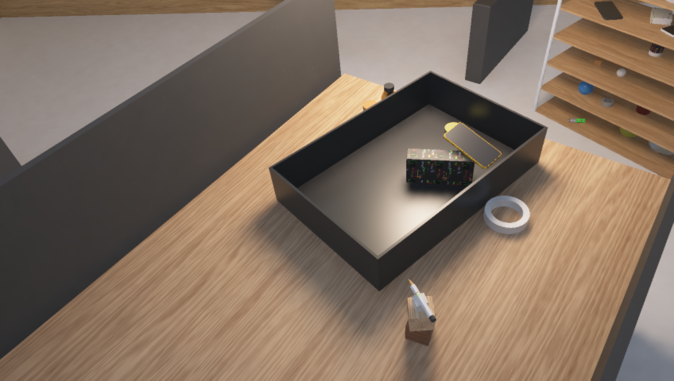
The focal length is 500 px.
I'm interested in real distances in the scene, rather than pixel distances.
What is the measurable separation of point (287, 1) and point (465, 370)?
108.3 centimetres

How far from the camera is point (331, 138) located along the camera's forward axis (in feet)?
4.457

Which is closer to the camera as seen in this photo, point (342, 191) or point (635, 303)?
point (635, 303)

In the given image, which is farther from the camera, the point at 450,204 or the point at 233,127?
the point at 233,127

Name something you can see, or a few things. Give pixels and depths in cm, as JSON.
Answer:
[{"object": "pencil", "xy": [422, 302], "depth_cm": 94.2}, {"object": "phone", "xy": [472, 145], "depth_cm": 127.5}]

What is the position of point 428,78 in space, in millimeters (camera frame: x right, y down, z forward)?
(275, -340, 1511)

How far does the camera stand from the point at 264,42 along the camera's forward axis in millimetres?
1413

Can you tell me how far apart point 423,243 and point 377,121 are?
456 mm

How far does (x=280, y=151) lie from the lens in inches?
58.81

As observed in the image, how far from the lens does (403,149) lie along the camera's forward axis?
4.742 ft

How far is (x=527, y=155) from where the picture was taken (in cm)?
128.8

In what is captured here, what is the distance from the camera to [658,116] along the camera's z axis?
7.274 feet

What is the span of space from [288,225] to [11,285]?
0.621m

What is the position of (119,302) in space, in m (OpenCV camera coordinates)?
(-0.505, 0.261, 1.162)

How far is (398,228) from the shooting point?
1.239 m

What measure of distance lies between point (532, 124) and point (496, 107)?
0.112 m

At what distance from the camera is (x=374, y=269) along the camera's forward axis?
42.36 inches

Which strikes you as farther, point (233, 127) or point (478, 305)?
point (233, 127)
